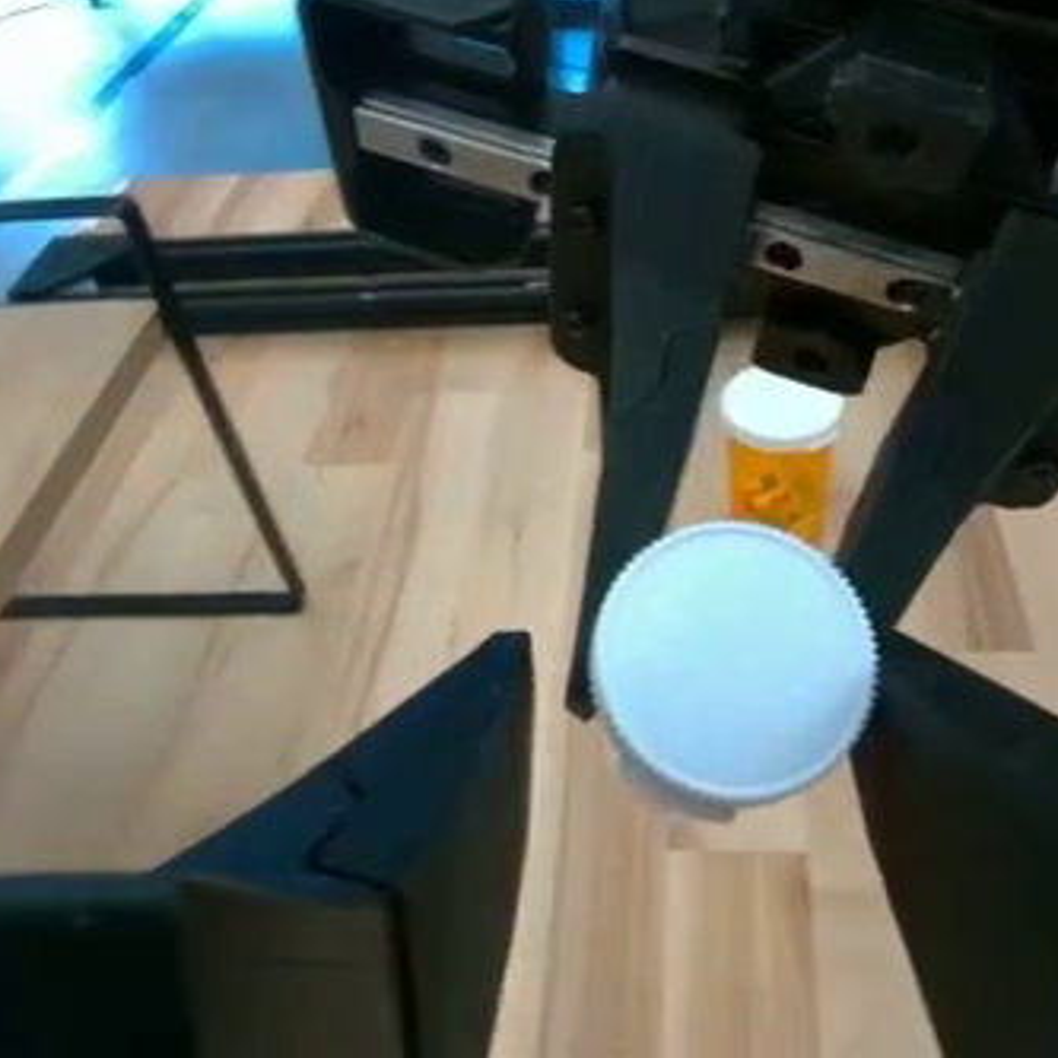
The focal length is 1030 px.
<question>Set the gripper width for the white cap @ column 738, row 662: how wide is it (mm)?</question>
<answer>Close to 26 millimetres.</answer>
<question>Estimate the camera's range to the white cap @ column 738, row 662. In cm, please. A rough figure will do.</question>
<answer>It's 9 centimetres away.</answer>
